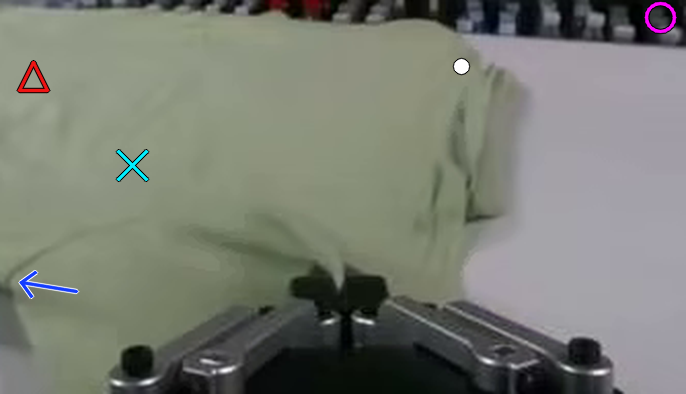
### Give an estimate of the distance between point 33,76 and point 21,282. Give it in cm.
About 28.5 cm apart.

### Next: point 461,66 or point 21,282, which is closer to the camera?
Point 21,282, by the look of it.

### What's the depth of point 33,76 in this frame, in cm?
About 54.6 cm.

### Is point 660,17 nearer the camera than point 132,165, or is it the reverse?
Point 132,165 is the nearer one.

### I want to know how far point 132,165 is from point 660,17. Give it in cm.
Somewhere around 121.3 cm.

